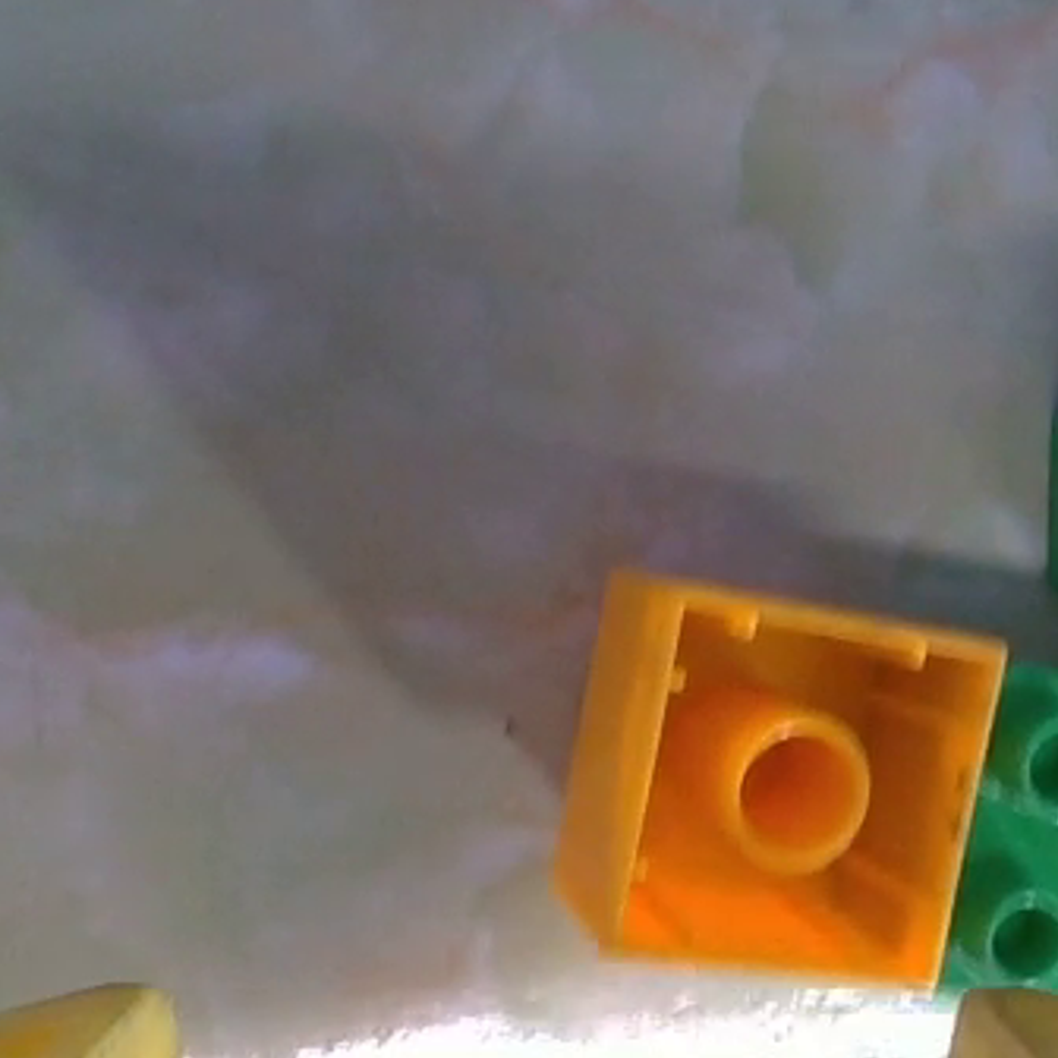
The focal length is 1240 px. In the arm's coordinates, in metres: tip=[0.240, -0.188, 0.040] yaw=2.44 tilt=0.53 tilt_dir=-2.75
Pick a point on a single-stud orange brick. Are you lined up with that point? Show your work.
Single-stud orange brick: at (776, 773)
Where the gripper would land: (489, 872)
Error right in the picture ~ 0.024 m
Error up in the picture ~ 0.012 m
Picture right, in the arm's axes = (cos(yaw), sin(yaw)) = (cos(2.44), sin(2.44)) = (-0.764, 0.645)
Picture up, in the arm's axes = (-sin(yaw), cos(yaw)) = (-0.645, -0.764)
Move = error right * picture right + error up * picture up = 0.024 * (-0.764, 0.645) + 0.012 * (-0.645, -0.764) = (-0.026, 0.006) m
Target = tip + move = (0.240, -0.188) + (-0.026, 0.006) = (0.214, -0.182) m
Length of the move = sqrt((-0.026)**2 + 0.006**2) = 0.027 m
Lined up (within 0.02 m)? 0.027 >= 0.02, so no
